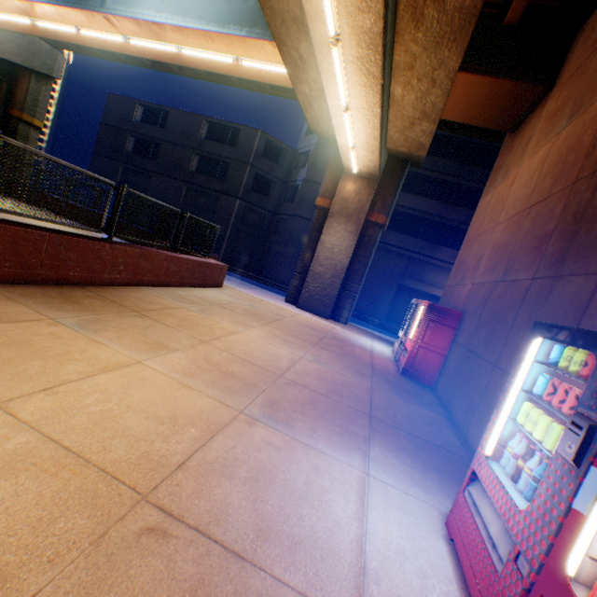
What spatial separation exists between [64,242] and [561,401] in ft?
23.4

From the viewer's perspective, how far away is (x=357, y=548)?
218 centimetres

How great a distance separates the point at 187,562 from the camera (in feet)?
5.62

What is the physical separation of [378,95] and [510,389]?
7.18 metres

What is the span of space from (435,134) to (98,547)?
26962mm

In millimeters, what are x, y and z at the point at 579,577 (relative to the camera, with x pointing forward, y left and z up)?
(1514, -1426, -1417)

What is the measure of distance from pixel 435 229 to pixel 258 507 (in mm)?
24154

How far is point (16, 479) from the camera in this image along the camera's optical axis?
1.84 meters

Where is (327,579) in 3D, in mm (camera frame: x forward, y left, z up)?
(1889, -186, -1779)

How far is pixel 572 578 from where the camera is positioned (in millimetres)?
1521

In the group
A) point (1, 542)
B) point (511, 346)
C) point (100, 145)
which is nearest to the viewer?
point (1, 542)

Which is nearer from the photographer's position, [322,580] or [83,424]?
[322,580]

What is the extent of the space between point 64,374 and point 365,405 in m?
4.07

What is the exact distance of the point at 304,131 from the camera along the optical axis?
26.8 meters

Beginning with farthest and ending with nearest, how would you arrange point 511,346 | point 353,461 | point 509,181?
point 509,181 > point 511,346 > point 353,461

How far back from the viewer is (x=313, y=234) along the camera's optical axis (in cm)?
1335

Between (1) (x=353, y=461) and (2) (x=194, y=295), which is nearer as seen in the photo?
(1) (x=353, y=461)

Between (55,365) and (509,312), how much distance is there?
634 cm

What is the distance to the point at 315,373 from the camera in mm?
5609

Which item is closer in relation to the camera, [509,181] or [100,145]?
[509,181]

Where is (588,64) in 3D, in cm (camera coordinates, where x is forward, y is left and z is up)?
(554, -537, 434)

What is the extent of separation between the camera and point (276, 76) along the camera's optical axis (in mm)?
10297

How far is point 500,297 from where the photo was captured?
5.56 meters
